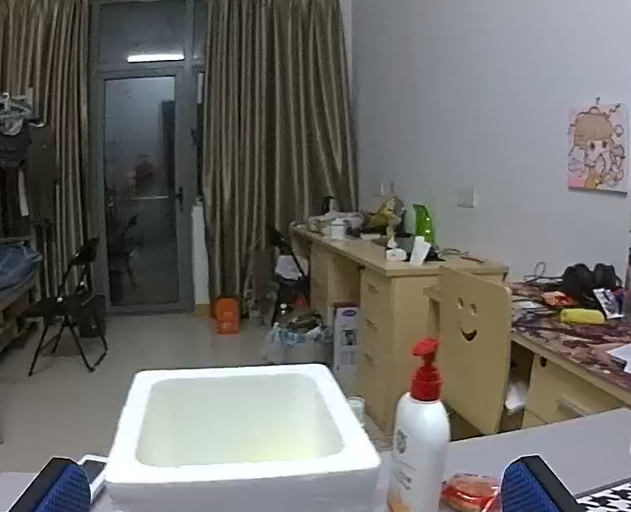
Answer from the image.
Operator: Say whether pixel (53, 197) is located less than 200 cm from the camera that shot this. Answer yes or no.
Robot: No
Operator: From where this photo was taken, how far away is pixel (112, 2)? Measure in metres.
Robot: 3.478 m
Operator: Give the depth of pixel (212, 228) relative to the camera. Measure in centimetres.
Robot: 374.3 cm
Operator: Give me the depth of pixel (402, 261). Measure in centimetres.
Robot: 212.5 cm
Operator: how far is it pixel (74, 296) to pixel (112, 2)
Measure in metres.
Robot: 2.434 m
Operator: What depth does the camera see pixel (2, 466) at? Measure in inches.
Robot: 63.1 in
